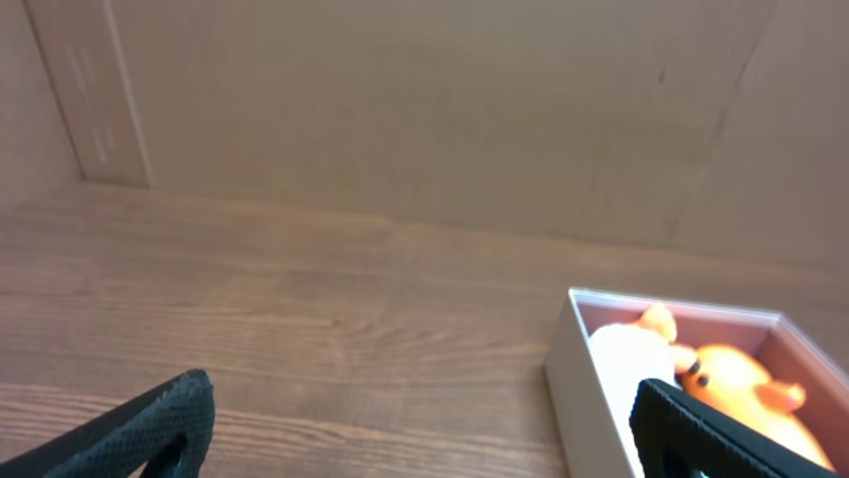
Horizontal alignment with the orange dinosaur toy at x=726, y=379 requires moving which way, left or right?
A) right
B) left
A
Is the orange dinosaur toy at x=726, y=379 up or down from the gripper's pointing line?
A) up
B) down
B
